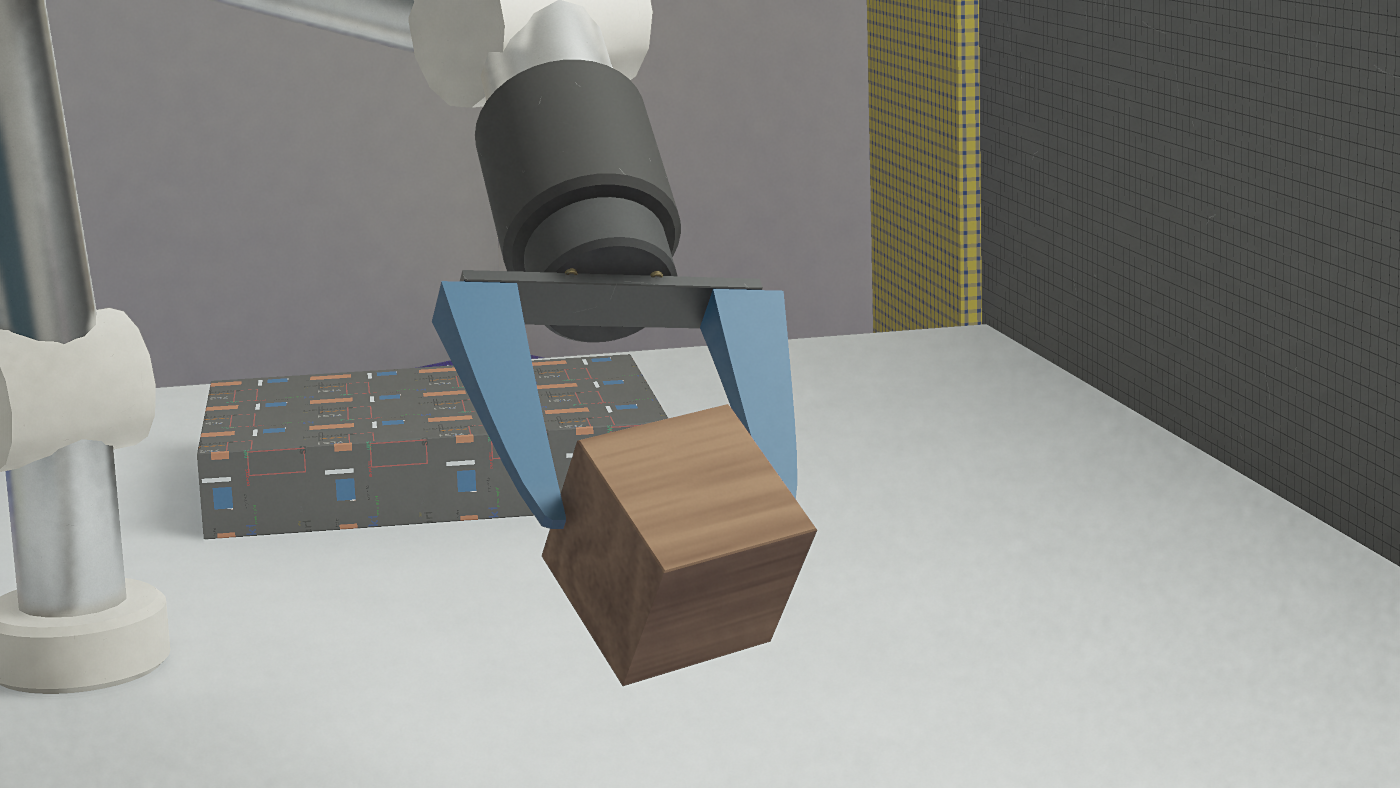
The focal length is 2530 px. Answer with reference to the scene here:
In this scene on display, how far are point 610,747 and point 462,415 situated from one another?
0.466 metres

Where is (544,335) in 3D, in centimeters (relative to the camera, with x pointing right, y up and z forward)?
(-38.8, 14.6, 630.9)

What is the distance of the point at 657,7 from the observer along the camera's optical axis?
5.786 m

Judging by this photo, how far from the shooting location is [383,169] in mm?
6110

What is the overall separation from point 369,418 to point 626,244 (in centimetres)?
67.0

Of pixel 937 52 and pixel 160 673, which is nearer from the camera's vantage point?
pixel 160 673

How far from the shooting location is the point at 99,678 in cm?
126.6

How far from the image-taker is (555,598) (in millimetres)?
1394

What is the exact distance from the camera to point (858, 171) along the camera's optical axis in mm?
5409

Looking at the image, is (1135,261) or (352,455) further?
(1135,261)

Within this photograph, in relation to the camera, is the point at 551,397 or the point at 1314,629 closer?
the point at 1314,629

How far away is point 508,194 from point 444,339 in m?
0.073

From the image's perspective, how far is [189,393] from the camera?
1937 mm

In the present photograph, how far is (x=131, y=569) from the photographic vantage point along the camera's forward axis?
4.847 ft

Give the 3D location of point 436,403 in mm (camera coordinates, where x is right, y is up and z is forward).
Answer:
(-170, -6, 1631)

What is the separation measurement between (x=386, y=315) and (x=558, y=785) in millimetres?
5116

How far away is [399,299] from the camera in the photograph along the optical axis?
619.7 cm
